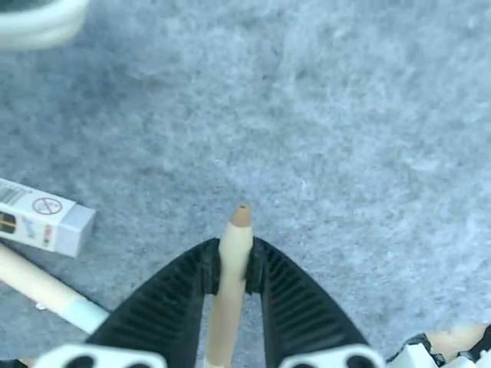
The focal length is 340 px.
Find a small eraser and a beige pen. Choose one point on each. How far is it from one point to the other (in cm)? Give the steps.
Small eraser: at (38, 218), depth: about 13.3 cm
Beige pen: at (238, 237), depth: about 11.6 cm
Gap across the image: about 7.7 cm
Depth gap = 13.3 - 11.6 = 1.7 cm
Total distance = sqrt(gap across the image^2 + depth gap^2) = sqrt(7.7^2 + 1.7^2) = 7.9 cm
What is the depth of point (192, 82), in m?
0.13
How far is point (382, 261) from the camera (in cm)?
16.3
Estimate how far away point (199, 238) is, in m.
0.16
